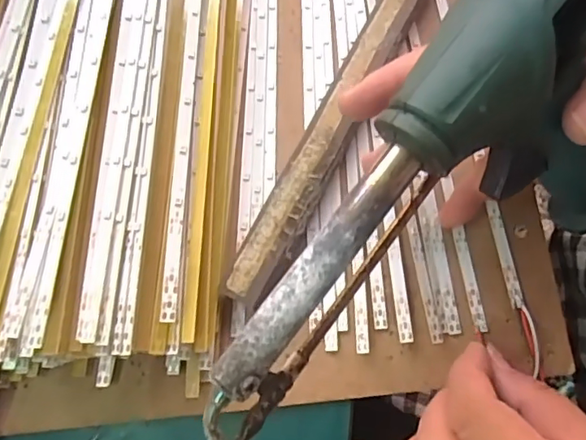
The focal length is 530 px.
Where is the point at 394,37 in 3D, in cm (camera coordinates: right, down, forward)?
(5.3, -9.5, 26.3)

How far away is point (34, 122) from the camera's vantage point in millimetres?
257

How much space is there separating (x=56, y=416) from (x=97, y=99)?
14.4 cm

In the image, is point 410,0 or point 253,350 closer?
point 253,350

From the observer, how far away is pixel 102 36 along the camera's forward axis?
0.851 feet

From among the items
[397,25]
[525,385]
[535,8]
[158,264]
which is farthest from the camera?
[397,25]

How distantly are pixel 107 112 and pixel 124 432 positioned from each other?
0.477 ft

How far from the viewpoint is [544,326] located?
24.2cm

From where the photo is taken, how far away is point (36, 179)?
0.25 m

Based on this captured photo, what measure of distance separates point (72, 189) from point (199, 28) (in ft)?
0.34

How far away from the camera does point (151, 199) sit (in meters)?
0.24

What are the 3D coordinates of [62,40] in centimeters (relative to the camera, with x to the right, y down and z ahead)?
(-11.3, -9.0, 26.7)

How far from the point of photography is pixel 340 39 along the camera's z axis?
11.23 inches

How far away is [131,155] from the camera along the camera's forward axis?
0.25 meters

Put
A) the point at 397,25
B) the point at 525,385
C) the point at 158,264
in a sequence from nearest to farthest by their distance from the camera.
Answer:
the point at 525,385, the point at 158,264, the point at 397,25

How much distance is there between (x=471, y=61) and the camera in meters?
0.14

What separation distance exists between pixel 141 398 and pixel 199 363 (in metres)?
0.03

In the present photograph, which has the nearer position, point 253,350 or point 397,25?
point 253,350

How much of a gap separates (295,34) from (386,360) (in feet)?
0.59

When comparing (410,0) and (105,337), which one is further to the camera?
(410,0)

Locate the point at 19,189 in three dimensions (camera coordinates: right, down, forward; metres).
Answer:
(-0.121, -0.015, 0.251)

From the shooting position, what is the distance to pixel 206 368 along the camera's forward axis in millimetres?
252

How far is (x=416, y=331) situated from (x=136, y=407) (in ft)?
0.43
